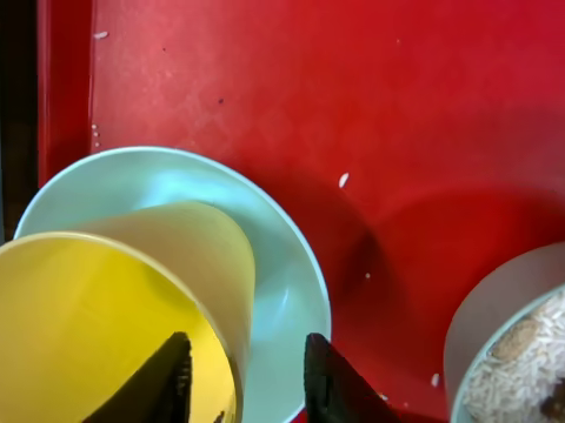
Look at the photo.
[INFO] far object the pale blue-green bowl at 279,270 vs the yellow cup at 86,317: The pale blue-green bowl
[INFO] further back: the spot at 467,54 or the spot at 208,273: The spot at 467,54
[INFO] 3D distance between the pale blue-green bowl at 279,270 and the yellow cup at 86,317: 7.8 centimetres
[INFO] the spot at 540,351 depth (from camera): 15.9 centimetres
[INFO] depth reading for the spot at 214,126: 16.0 centimetres
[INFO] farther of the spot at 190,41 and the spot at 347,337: The spot at 347,337
